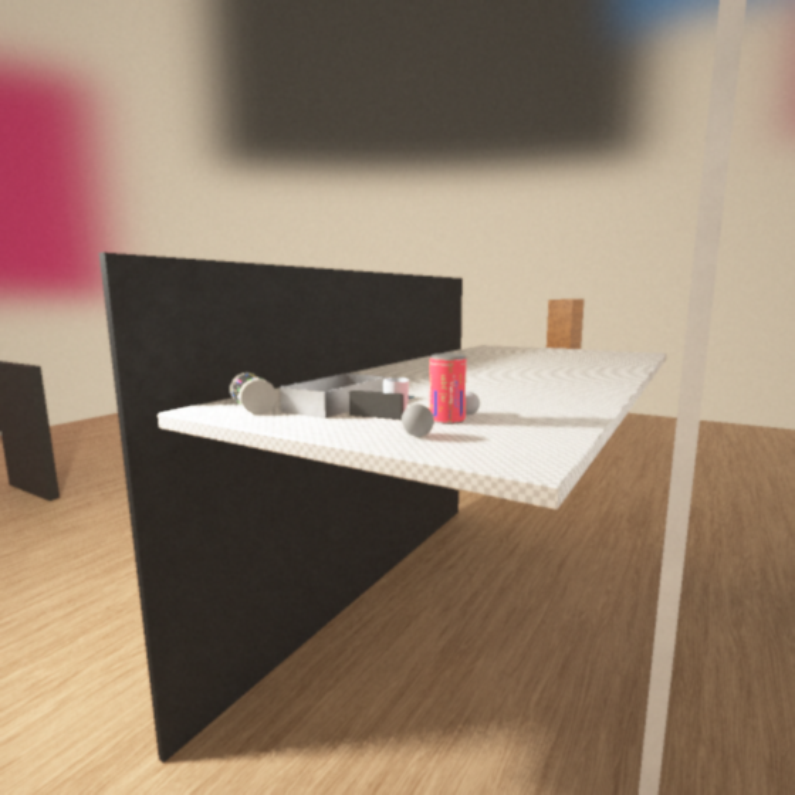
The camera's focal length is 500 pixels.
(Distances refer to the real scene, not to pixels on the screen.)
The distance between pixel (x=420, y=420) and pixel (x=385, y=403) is 6 inches.
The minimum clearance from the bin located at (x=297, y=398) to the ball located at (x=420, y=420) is 7 inches.
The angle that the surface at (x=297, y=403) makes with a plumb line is 0 degrees.
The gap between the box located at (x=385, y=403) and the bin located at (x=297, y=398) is 1 inch.
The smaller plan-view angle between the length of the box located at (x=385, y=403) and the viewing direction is 66 degrees.
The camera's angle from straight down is 79 degrees.
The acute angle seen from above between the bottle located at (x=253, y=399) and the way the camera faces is 28 degrees.
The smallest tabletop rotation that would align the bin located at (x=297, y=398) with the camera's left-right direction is 59 degrees.
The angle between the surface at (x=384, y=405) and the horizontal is 90 degrees.
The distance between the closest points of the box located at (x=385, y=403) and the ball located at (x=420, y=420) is 3 inches.
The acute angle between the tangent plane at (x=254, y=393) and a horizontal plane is 90 degrees.
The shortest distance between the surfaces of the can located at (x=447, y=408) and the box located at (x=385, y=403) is 2 inches.
